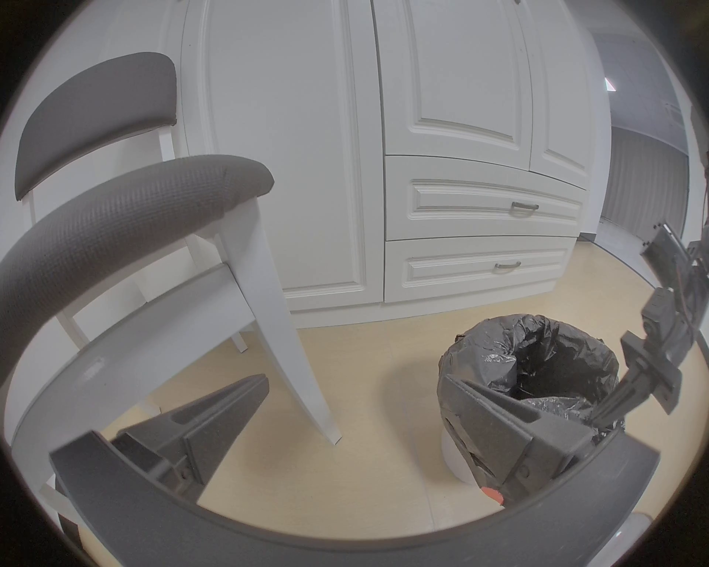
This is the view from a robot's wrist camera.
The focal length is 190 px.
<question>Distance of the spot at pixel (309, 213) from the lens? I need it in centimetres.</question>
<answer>38.2 centimetres</answer>
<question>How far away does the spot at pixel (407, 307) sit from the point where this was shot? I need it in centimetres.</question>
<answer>55.8 centimetres</answer>
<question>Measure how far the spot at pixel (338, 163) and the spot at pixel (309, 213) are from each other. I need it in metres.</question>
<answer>0.117 metres</answer>
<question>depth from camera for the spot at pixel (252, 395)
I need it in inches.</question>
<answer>2.9 inches</answer>
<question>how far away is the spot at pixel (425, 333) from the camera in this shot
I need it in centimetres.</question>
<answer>52.5 centimetres</answer>
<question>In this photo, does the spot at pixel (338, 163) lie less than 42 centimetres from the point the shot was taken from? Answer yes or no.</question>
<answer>yes</answer>
